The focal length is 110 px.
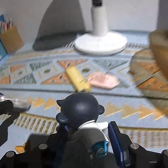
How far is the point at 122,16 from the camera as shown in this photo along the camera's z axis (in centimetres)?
33.7

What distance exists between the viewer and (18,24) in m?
0.43

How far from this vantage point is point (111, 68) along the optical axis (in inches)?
9.56

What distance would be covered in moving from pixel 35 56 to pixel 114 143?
367 mm

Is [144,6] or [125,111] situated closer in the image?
[125,111]

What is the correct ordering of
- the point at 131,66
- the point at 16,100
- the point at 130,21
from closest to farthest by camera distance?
the point at 16,100 → the point at 131,66 → the point at 130,21

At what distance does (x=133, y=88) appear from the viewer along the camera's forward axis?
195 millimetres

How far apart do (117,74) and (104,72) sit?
27 mm

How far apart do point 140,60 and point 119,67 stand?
6.5 cm

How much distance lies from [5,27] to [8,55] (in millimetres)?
139

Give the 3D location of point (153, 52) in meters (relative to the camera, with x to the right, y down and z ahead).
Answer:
(0.114, -0.054, 0.160)

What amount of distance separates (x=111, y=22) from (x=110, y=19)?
0.01m

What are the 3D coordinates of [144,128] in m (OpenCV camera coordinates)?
(0.087, 0.061, 0.138)

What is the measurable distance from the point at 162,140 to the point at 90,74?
0.17m

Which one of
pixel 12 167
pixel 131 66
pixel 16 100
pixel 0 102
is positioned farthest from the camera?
pixel 131 66

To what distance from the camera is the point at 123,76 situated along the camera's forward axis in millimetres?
221

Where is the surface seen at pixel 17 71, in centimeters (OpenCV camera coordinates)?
(-20.5, -4.1, 31.0)

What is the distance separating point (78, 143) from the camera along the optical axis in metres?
0.14

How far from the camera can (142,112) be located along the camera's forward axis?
0.16 metres

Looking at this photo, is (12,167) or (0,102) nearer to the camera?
(12,167)

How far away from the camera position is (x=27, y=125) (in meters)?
0.17

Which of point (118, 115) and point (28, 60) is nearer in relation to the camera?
point (118, 115)

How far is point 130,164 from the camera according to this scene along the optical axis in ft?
0.18
